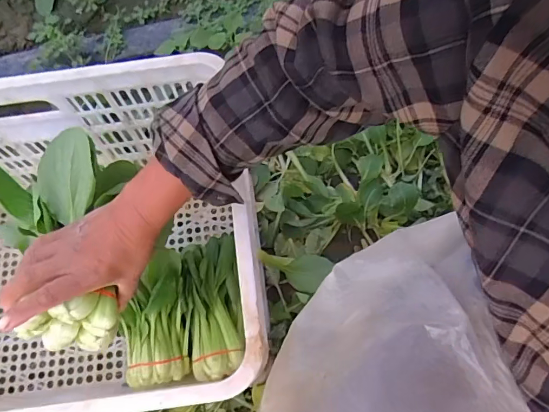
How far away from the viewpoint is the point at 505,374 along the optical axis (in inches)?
14.80

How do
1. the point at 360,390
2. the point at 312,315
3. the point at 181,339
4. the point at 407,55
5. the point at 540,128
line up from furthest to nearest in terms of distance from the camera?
the point at 181,339
the point at 312,315
the point at 360,390
the point at 407,55
the point at 540,128

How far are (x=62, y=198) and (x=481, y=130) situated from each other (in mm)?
401

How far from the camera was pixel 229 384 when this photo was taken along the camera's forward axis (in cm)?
40.2

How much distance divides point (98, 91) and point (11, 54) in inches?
22.43

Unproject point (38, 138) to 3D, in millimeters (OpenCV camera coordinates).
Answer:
(-357, -102, 636)

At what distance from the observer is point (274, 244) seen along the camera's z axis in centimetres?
78.2

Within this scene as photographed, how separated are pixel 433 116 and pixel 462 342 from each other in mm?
211

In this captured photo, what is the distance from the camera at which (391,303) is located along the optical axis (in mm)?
426

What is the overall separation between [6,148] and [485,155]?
2.253 ft

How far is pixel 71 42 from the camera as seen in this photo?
893 millimetres

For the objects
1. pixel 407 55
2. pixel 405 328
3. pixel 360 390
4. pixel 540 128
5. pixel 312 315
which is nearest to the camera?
pixel 540 128

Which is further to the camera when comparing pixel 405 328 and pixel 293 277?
pixel 293 277

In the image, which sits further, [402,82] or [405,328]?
[405,328]

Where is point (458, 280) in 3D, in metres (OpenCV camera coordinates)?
(0.186, 0.075, 0.426)

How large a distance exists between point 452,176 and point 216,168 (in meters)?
0.193

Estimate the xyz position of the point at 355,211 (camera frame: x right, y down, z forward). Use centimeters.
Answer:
(14.4, 1.0, 74.1)

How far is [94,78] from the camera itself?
54.6cm

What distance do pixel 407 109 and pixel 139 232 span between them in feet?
0.867

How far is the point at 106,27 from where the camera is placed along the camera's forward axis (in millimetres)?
965

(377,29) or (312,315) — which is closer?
(377,29)

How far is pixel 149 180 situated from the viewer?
0.404 m

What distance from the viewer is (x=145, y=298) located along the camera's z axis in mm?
631
